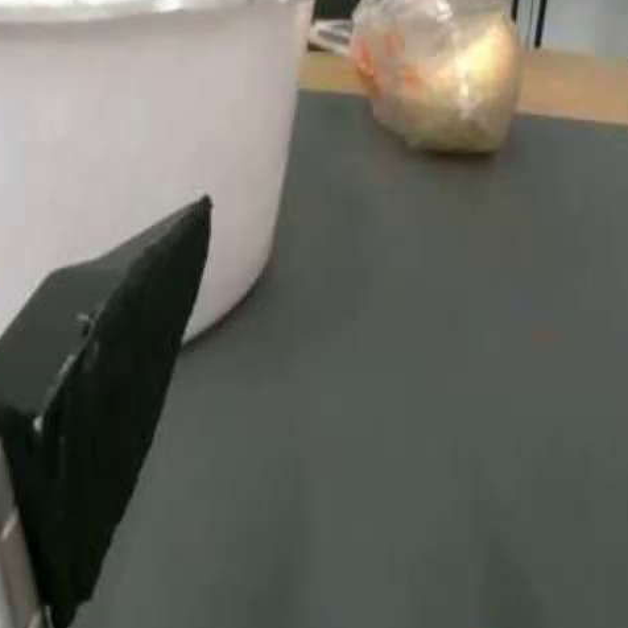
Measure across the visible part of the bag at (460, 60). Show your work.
True size ≈ 10.2 cm
Edges: (354, 60), (520, 60)
Size in pixels = 520 - 354 = 166 px
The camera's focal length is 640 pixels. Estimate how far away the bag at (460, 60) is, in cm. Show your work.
Depth = focal length · true size / size in pixels = 640 · 10.2 / 166 = 39.3 cm
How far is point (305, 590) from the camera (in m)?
0.14
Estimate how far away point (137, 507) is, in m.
0.15
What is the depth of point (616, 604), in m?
0.15
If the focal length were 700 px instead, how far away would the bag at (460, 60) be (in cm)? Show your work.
Depth = focal length · true size / size in pixels = 700 · 10.2 / 166 = 43.0 cm
